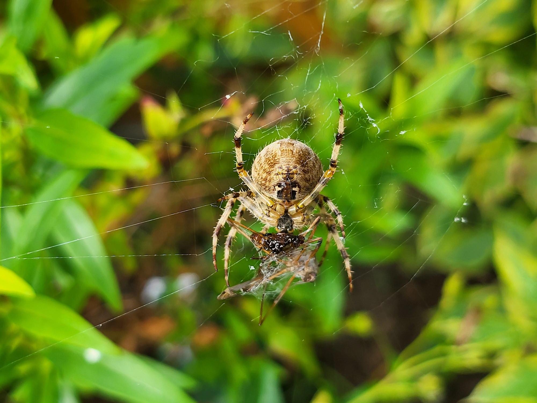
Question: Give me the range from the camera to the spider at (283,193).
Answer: Its depth is about 7.3 cm.

